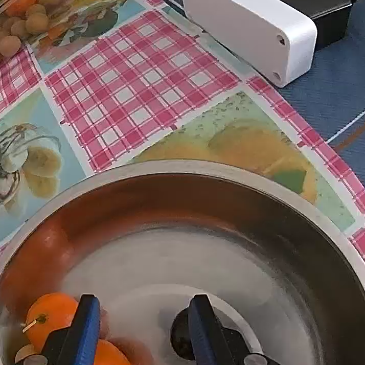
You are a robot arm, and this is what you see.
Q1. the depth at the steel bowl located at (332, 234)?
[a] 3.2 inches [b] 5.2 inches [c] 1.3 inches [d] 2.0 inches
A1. [b]

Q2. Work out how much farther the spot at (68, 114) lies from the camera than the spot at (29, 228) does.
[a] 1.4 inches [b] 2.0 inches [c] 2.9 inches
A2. [c]

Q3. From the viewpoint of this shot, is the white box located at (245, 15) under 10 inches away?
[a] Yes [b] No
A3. [a]

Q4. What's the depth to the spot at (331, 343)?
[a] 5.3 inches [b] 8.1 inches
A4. [a]

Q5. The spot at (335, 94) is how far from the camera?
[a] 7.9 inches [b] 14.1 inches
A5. [a]

